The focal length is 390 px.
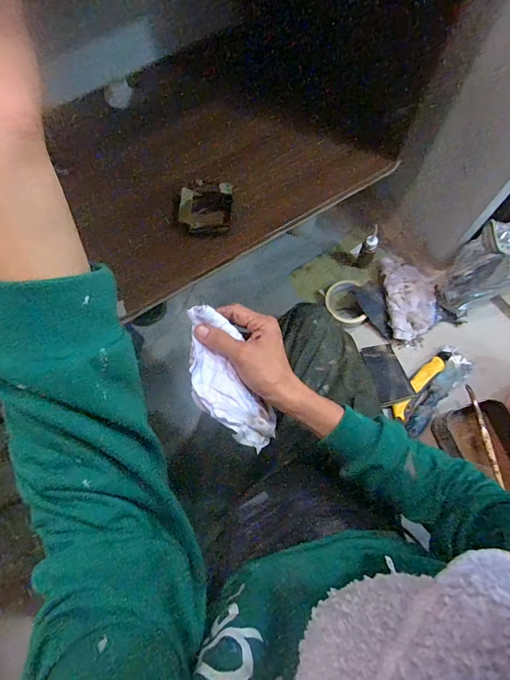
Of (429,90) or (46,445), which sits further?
(429,90)

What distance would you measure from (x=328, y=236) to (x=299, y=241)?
6.7 centimetres

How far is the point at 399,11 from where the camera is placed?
516mm

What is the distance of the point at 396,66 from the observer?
0.552 meters

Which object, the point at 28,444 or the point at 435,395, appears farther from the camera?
the point at 435,395

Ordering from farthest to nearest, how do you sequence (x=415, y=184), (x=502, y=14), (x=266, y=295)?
1. (x=266, y=295)
2. (x=415, y=184)
3. (x=502, y=14)

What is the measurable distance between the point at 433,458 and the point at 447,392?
348mm

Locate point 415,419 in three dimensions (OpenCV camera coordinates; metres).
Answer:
(0.292, 0.144, 0.709)

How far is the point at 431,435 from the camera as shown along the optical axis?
0.697m

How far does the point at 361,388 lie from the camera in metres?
0.624

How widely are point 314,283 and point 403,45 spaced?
437mm

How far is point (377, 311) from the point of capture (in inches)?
31.27

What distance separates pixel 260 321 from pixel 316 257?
485 mm

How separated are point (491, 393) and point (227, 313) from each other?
2.011 feet

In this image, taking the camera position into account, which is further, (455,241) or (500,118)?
(455,241)

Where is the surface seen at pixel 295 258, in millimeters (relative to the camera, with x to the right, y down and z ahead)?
(90, -181, 867)

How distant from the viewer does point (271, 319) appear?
0.442 meters

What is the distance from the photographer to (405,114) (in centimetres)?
59.7

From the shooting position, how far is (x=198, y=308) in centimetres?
43.6

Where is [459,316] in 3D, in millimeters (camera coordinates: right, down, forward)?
(413, -48, 789)

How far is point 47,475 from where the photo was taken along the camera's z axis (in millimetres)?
246

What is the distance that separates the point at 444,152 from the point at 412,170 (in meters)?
0.069

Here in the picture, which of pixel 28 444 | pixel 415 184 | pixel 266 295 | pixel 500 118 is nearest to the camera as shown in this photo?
pixel 28 444
